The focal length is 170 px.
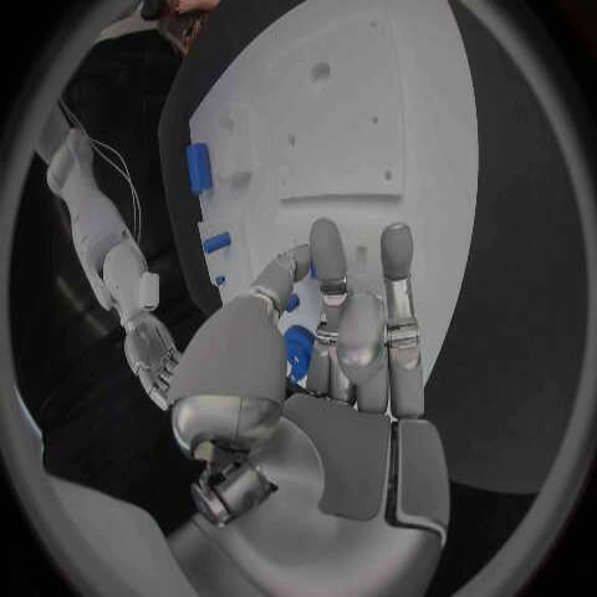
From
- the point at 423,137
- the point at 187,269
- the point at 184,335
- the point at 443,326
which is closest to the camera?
the point at 423,137

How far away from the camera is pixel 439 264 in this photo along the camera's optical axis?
3.49 inches

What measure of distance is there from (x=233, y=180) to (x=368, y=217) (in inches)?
6.51

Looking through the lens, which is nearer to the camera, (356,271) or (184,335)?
(356,271)

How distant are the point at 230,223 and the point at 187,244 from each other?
0.24 m

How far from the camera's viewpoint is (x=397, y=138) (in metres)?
0.07

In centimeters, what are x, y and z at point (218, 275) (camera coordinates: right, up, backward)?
(-13.3, 3.0, -25.3)

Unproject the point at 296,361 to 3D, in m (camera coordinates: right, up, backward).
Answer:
(-0.004, -0.056, -0.183)

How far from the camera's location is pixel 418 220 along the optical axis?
0.09 metres

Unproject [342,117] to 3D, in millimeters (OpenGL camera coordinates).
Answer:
(30, 101, -89)

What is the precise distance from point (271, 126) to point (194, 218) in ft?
0.85

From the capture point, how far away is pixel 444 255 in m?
0.09

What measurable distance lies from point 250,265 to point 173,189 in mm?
396

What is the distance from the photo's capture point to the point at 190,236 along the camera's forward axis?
32.7cm

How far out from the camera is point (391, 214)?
9.9 centimetres

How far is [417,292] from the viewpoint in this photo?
4.06 inches

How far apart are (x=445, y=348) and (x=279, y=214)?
0.18 meters

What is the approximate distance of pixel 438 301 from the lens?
9.5 centimetres

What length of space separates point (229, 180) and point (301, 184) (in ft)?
0.39

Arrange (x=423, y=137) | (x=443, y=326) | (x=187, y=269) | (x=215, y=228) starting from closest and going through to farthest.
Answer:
(x=423, y=137)
(x=443, y=326)
(x=215, y=228)
(x=187, y=269)

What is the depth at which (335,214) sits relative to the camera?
12.1cm

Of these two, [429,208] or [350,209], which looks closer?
[429,208]
